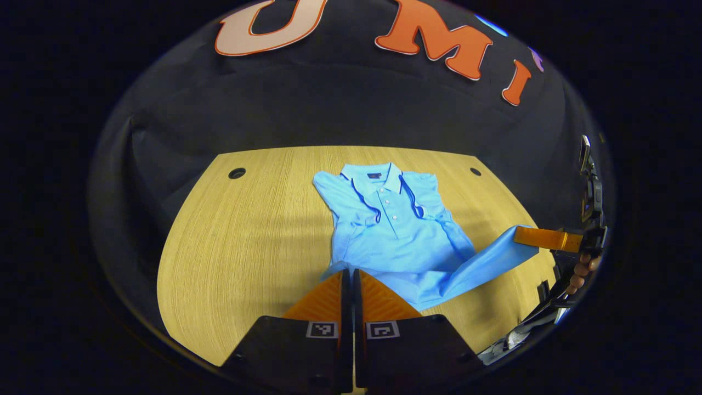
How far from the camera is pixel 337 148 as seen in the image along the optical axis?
1.860 ft

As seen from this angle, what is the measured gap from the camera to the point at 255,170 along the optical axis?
1.465 ft

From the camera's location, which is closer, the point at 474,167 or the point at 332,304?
the point at 332,304

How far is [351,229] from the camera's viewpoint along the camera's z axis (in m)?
0.315

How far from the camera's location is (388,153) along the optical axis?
575mm

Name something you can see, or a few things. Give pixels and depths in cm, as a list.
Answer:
- wooden table (241, 241): 28.1 cm
- light blue polo shirt (392, 230): 33.0 cm

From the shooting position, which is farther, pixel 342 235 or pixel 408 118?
pixel 408 118

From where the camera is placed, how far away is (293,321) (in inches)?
2.50

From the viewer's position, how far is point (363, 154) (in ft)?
1.812

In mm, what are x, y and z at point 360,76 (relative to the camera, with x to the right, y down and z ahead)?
(25, -361, 342)

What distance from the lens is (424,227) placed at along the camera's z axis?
337 mm

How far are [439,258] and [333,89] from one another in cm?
50.8

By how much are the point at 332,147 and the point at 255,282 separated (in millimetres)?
504

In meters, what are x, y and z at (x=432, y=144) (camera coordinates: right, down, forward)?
(0.317, -0.248, 0.596)

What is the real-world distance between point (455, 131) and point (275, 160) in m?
0.649

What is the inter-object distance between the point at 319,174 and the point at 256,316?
35.9 centimetres

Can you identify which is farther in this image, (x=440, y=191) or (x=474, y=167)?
(x=474, y=167)

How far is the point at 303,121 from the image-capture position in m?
0.452
